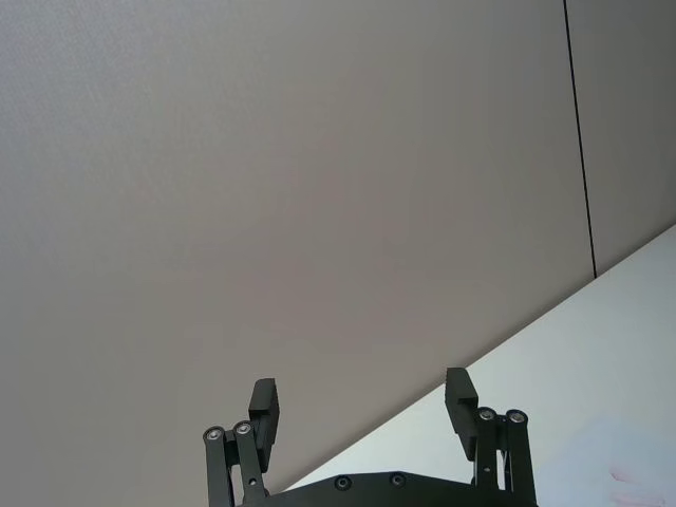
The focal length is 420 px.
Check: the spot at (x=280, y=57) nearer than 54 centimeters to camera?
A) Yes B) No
A
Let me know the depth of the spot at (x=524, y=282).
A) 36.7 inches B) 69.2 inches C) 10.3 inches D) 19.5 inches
D
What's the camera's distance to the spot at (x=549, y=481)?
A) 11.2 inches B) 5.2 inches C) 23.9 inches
A
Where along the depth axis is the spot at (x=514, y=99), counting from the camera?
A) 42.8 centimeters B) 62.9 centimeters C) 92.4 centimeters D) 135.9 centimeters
A
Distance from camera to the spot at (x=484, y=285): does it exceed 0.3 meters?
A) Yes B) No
A
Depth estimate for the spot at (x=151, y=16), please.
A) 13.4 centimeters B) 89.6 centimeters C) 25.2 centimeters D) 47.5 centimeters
C
